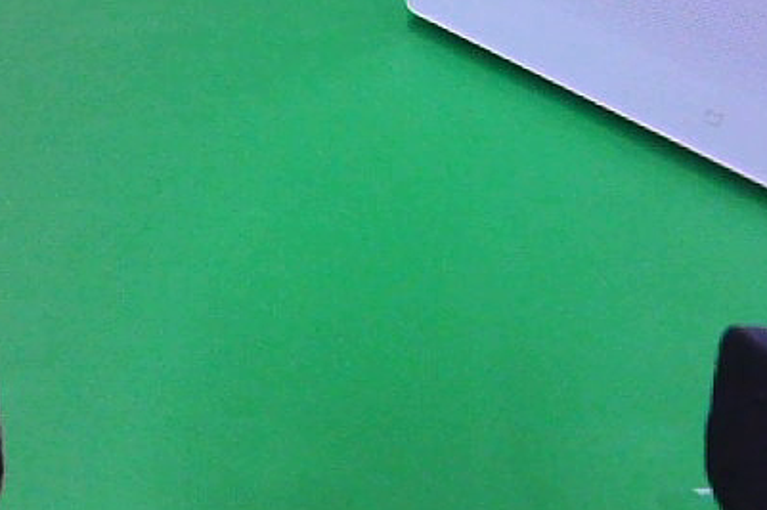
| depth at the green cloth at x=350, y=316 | 417 millimeters. |
